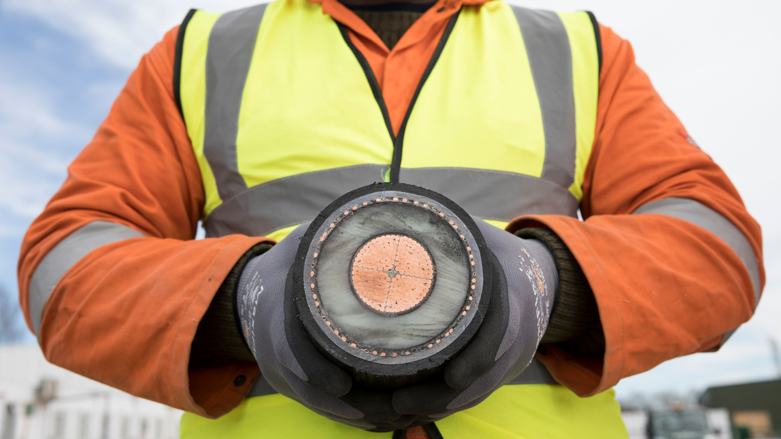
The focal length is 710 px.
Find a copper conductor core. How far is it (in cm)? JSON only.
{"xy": [392, 274], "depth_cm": 52.5}
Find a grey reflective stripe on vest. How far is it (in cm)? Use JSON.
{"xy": [341, 180], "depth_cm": 79.8}
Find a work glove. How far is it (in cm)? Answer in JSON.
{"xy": [297, 347], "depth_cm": 53.2}
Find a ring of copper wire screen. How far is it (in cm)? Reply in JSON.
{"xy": [325, 313], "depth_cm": 51.8}
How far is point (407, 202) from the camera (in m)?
0.543
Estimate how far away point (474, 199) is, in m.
0.790
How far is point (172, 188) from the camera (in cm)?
86.6
